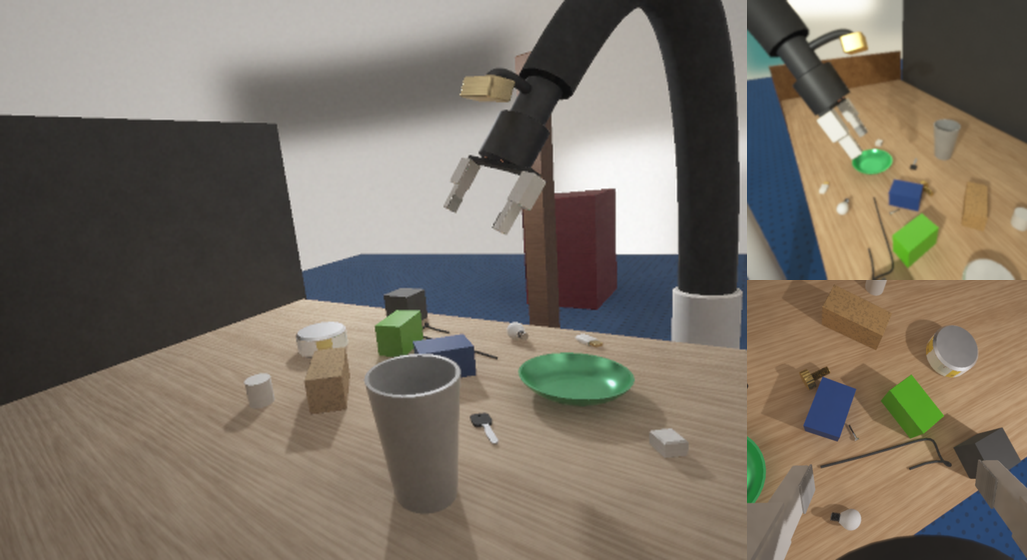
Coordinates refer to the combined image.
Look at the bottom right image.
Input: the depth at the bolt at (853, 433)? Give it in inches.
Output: Around 13.2 inches
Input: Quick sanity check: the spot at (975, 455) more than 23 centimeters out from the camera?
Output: Yes
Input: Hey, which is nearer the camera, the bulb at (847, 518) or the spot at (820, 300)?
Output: The bulb at (847, 518)
